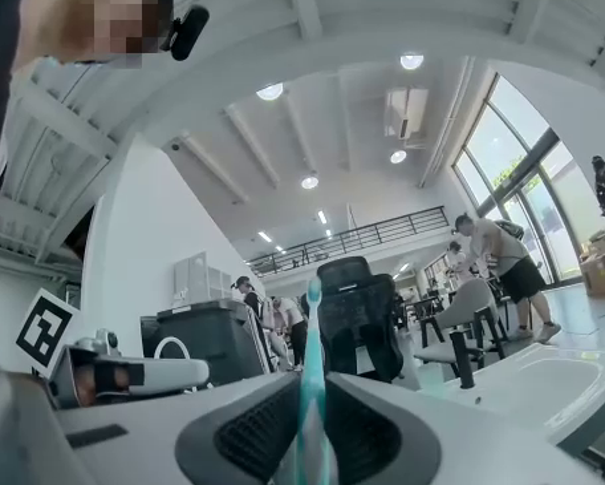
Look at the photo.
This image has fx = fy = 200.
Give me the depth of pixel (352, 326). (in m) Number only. 1.03
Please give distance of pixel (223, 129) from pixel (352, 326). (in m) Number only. 5.47
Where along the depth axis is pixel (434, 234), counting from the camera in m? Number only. 5.43
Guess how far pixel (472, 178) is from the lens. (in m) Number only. 4.31
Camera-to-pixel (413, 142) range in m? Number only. 5.12
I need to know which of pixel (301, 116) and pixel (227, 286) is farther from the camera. pixel (301, 116)
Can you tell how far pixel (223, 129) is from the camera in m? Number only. 4.71
